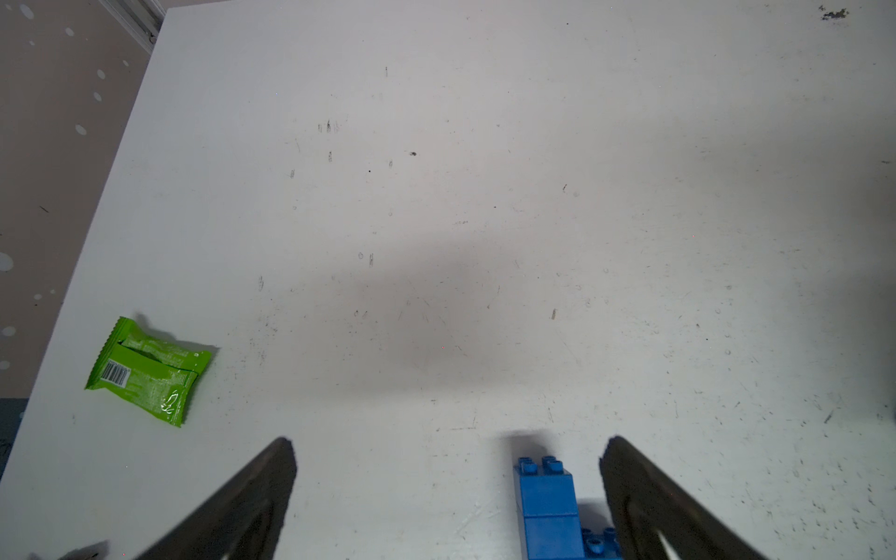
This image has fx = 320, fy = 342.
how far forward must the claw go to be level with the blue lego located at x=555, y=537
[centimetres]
Roughly 3.3 cm.

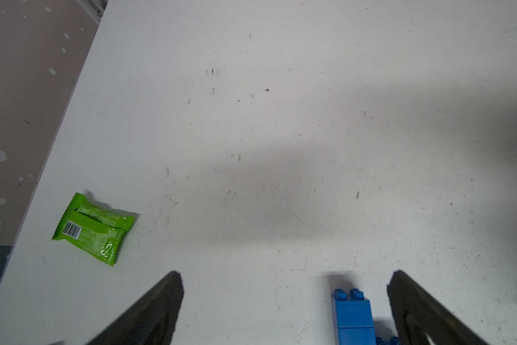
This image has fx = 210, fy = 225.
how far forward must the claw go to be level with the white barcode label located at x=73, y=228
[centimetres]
Roughly 12.7 cm.

